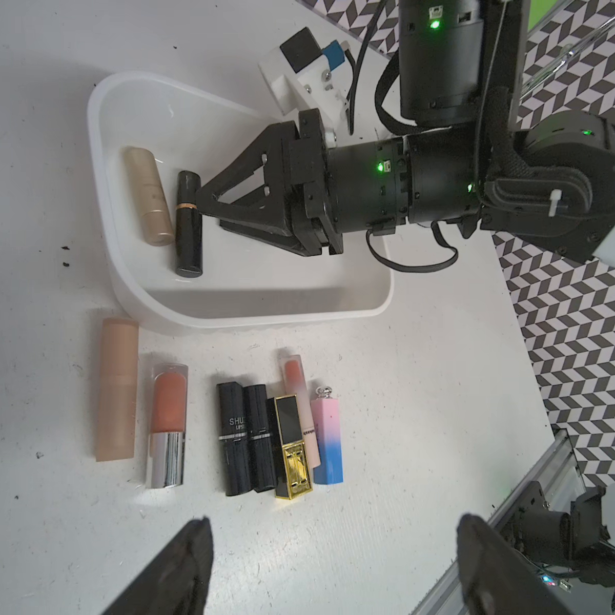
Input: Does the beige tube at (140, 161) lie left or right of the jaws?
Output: Left, that's it.
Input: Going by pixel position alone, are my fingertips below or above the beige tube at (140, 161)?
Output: The fingertips appear below the beige tube at (140, 161) in the shot.
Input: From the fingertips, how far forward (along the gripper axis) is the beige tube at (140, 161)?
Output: Close to 238 millimeters.
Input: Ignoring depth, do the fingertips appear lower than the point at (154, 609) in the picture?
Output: No.
